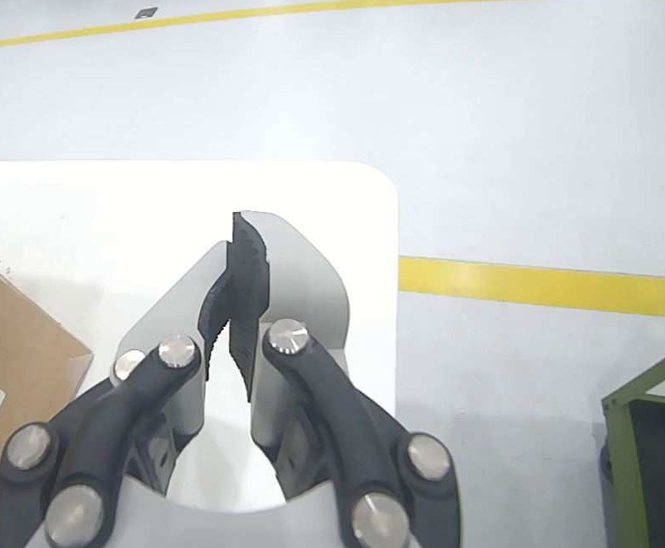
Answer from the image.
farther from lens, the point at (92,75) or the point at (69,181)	the point at (92,75)
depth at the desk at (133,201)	0.38 m
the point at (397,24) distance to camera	1.72 m
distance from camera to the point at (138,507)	0.06 m
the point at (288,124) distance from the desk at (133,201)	1.10 m
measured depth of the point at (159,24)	1.87 m
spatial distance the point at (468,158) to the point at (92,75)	1.66 m
